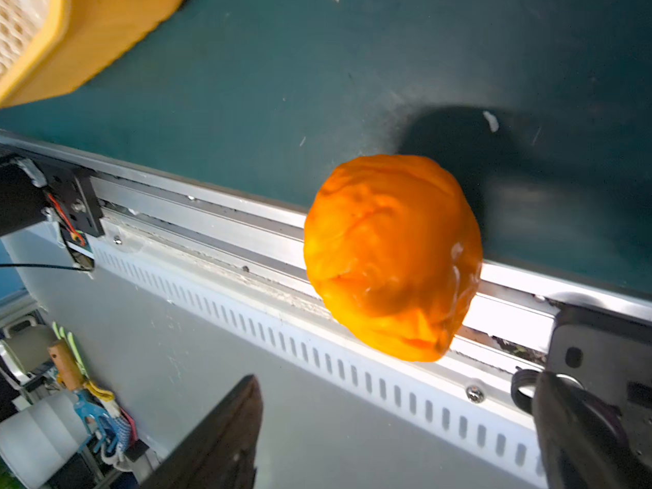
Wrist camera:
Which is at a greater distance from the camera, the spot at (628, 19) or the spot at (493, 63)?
the spot at (493, 63)

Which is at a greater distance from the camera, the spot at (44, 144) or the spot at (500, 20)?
the spot at (44, 144)

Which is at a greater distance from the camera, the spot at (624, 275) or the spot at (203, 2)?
the spot at (203, 2)

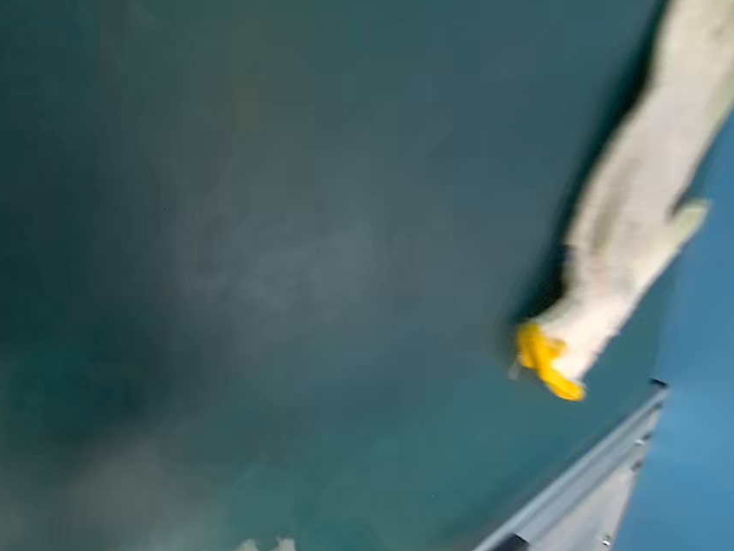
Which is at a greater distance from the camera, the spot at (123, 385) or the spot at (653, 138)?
the spot at (653, 138)

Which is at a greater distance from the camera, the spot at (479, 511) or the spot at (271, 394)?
the spot at (479, 511)

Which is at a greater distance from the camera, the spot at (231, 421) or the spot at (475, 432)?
the spot at (475, 432)

